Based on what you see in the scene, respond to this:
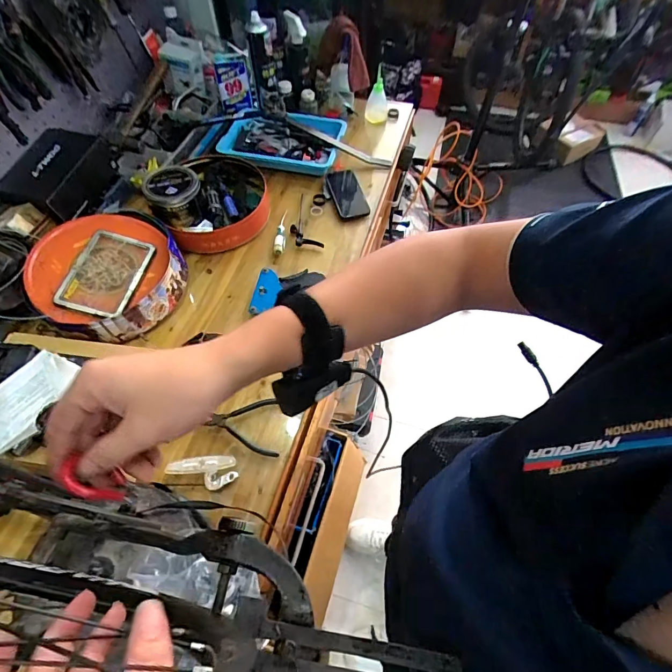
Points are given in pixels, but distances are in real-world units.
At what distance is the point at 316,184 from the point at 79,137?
56.3cm

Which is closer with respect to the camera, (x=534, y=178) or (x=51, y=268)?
(x=51, y=268)

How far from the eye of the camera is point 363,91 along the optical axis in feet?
4.003

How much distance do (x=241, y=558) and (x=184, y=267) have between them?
0.700 meters

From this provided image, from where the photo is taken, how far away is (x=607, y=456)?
0.204m

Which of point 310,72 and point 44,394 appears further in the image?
point 310,72

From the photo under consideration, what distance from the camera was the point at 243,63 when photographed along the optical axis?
1.015 metres

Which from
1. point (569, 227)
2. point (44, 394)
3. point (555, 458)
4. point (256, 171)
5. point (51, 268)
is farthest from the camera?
point (256, 171)

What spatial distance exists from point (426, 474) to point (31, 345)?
723mm

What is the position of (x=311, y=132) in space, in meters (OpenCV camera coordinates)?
(-0.067, -0.560, 1.082)

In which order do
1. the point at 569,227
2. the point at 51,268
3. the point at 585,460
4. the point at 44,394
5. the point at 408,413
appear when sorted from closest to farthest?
the point at 585,460 < the point at 569,227 < the point at 44,394 < the point at 51,268 < the point at 408,413

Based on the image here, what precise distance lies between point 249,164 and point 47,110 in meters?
0.456

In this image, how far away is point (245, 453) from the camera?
669 millimetres

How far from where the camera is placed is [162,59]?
1.086m

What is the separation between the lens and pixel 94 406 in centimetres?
25.7

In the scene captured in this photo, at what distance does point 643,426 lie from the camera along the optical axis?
19.9 cm

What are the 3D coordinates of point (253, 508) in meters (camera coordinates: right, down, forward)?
(-0.134, 0.280, 0.638)

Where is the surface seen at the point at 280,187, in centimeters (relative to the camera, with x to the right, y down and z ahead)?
(-14.4, -39.0, 102.9)

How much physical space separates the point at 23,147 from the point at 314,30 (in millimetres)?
708

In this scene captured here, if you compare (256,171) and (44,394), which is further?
(256,171)

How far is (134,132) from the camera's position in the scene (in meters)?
1.056

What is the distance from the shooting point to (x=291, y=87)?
3.580 ft

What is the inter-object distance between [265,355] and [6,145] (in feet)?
3.081
